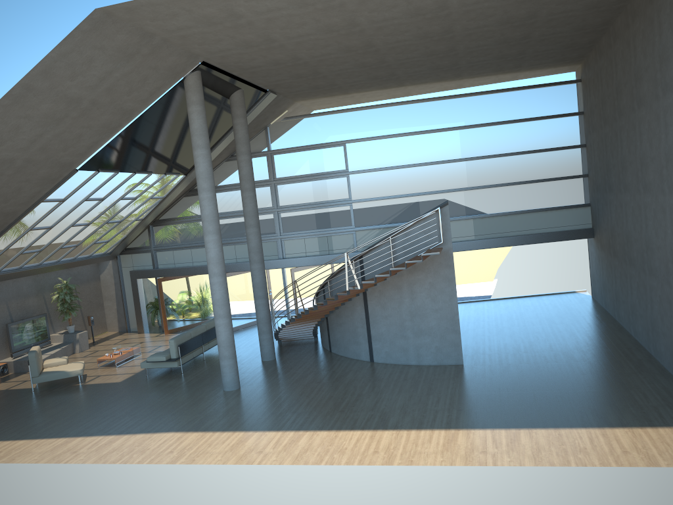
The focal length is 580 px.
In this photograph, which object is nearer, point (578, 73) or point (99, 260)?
point (578, 73)

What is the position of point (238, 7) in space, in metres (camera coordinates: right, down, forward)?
(-1.58, -3.94, 9.38)

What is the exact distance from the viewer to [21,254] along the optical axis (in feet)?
51.3

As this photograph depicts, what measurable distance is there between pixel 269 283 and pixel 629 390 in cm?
1307

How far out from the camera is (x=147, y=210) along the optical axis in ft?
61.6

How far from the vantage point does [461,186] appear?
17917mm

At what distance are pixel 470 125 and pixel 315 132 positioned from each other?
4771mm

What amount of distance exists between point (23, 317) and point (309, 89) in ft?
37.0

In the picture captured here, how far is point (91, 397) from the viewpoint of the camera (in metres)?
13.5

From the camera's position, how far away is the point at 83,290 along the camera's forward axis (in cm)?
2088

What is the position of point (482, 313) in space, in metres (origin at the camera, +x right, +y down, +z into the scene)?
(4.52, 1.88, 18.00)

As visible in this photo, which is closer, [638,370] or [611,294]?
[638,370]

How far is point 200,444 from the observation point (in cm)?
998

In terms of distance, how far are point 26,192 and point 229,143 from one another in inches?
258

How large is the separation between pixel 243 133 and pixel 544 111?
30.1ft

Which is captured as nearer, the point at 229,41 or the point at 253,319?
the point at 229,41

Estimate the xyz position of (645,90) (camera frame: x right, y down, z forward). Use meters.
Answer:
(5.80, -3.04, 10.94)

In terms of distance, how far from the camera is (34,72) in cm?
924

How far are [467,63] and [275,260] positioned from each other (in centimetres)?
823

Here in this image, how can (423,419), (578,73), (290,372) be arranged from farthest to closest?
(578,73), (290,372), (423,419)

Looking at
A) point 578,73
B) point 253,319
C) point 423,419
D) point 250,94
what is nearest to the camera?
point 423,419

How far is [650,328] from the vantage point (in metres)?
12.1

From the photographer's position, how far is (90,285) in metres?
21.3
